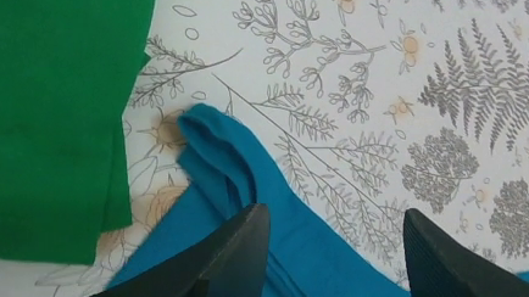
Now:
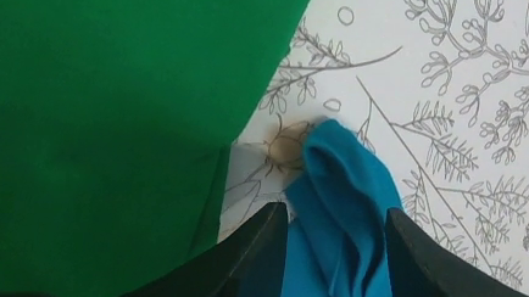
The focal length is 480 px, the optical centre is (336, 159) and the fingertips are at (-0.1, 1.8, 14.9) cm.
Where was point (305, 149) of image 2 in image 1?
[185, 129]
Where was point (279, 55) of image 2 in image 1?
[138, 58]
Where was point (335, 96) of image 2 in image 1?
[199, 89]
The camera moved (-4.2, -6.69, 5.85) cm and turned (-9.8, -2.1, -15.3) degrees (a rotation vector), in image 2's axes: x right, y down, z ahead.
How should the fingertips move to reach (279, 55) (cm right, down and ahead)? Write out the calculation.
In image 1: (138, 58)
Lens distortion: small
Without the rotation = (138, 58) rotated by (9.8, 2.1, 15.3) degrees = (193, -79)
Shift in y = -79 - 55 = -134 px
Pixels from centre = -79 - 159 = -238 px
Depth = (focal length × move down - pixels from centre × move ahead) / shift = (480 × (-6.69) - (-238) × 5.85) / (-134) = (-3211.2 - (-1392.3)) / (-134) = -1818.9 / (-134) = 13.6 cm
Right of the camera = (x - centre x) × depth / focal length = (279 - 336) × 13.6 / 480 = -1.6 cm
Down from the camera = (y - centre y) × depth / focal length = (55 - 159) × 13.6 / 480 = -2.9 cm
From the fingertips = (right, down, depth) - fingertips = (-1.6, -2.9, 13.6) - (-0.1, 1.8, 14.9) = (-1.5, -4.7, -1.3) cm
Between the fingers? no
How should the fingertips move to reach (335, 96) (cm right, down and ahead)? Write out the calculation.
In image 1: (199, 89)
Lens distortion: small
Without the rotation = (199, 89) rotated by (9.8, 2.1, 15.3) degrees = (247, -29)
Shift in y = -29 - 96 = -125 px
Pixels from centre = -29 - 159 = -188 px
Depth = (focal length × move down - pixels from centre × move ahead) / shift = (480 × (-6.69) - (-188) × 5.85) / (-125) = (-3211.2 - (-1099.8)) / (-125) = -2111.4 / (-125) = 16.9 cm
Right of the camera = (x - centre x) × depth / focal length = (335 - 336) × 16.9 / 480 = 0.0 cm
Down from the camera = (y - centre y) × depth / focal length = (96 - 159) × 16.9 / 480 = -2.2 cm
From the fingertips = (right, down, depth) - fingertips = (0.0, -2.2, 16.9) - (-0.1, 1.8, 14.9) = (0.1, -4.0, 2.0) cm
Between the fingers? no
